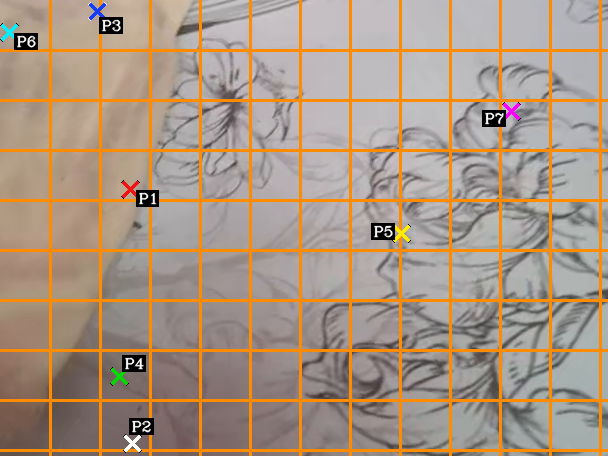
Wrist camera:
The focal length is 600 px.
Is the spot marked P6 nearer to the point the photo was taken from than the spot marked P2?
Nope
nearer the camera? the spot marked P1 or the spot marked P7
The spot marked P1
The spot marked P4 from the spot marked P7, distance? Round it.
Approximately 16 cm
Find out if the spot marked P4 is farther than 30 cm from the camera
Nope
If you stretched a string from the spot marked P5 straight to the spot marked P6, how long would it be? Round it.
Approximately 15 cm
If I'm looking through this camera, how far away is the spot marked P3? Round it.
Approximately 20 cm
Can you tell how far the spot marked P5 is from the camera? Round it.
Approximately 19 cm
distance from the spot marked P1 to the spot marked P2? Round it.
Approximately 6 cm
